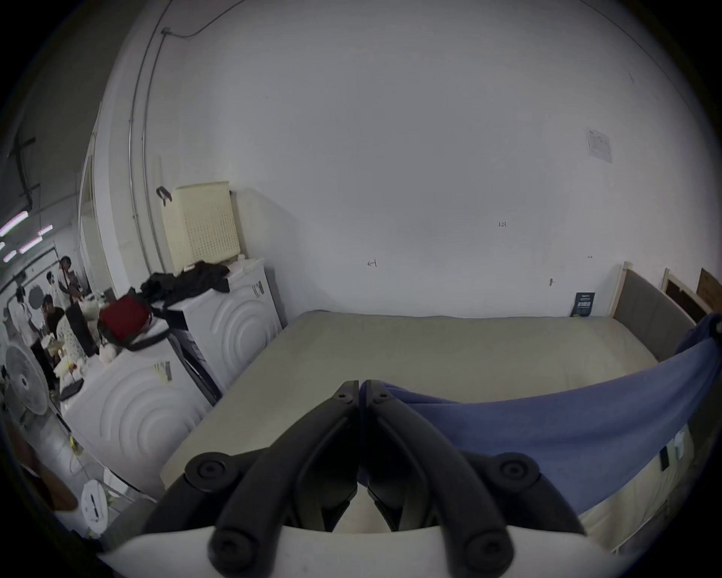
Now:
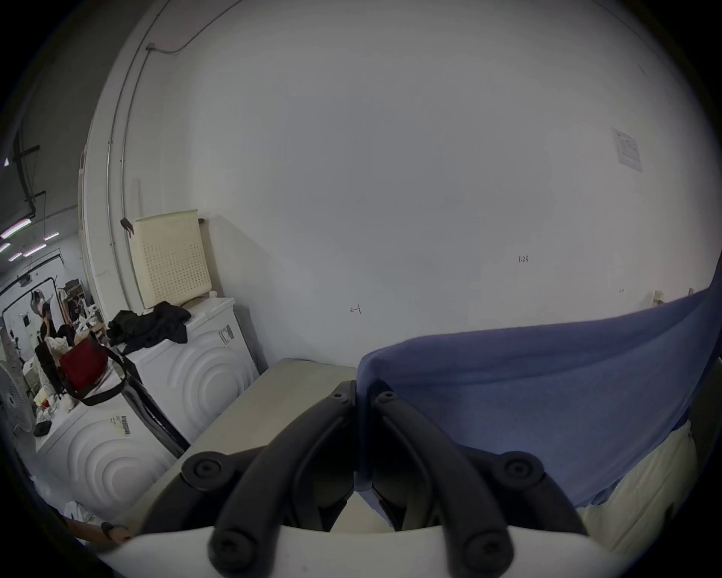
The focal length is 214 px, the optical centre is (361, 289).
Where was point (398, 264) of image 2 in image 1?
[407, 225]
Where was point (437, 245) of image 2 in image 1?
[436, 211]
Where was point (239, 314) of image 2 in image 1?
[267, 273]
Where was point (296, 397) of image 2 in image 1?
[325, 335]
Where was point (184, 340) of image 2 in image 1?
[227, 290]
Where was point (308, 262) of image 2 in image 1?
[333, 224]
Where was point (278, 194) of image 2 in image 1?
[308, 170]
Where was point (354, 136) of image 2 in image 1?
[374, 127]
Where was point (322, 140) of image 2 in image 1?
[348, 129]
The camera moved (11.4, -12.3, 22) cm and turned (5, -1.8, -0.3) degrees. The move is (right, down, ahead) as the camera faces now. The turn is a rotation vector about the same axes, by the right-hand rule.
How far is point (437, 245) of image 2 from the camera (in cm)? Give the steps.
Match in image 1: (436, 211)
Lens distortion: too large to triangulate
Estimated depth ≈ 68.9 cm
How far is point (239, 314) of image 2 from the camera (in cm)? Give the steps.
Match in image 1: (267, 273)
Lens distortion: too large to triangulate
Estimated depth ≈ 112.1 cm
